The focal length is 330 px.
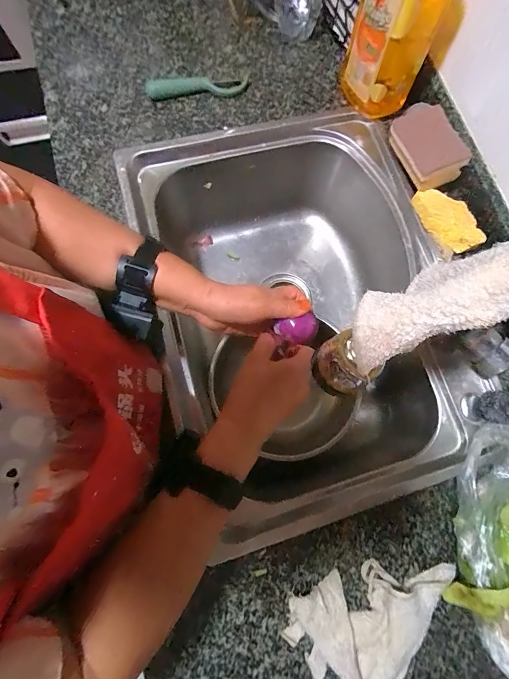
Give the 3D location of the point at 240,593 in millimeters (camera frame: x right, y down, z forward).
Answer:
(-13, 279, 371)

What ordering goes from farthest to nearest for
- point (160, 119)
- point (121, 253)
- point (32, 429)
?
point (160, 119) → point (121, 253) → point (32, 429)

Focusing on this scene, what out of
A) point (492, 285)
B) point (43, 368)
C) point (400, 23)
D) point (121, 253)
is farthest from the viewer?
point (400, 23)

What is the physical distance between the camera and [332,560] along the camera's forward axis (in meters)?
0.376

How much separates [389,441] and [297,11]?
70.3cm

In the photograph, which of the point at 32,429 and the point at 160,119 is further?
the point at 160,119

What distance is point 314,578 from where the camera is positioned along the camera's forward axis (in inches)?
14.48

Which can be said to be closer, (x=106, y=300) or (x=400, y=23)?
(x=106, y=300)

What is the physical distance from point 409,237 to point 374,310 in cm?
32.3

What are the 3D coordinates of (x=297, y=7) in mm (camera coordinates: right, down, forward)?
(71, -519, 512)

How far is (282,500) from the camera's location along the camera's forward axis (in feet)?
1.331

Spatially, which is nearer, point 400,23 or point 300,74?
point 400,23

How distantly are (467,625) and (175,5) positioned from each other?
99.1cm

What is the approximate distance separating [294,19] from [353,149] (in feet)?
0.756

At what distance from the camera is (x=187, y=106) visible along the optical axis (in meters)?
0.528

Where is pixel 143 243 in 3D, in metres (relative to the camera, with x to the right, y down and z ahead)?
(-0.112, -0.100, 0.354)

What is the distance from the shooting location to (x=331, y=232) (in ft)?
2.178

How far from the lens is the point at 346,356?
25.3cm

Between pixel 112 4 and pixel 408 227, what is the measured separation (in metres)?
0.614

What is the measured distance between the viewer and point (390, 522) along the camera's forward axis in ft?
1.258

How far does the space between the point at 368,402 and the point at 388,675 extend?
0.354 m

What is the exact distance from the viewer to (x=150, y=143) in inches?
19.91

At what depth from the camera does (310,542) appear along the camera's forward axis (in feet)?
1.258
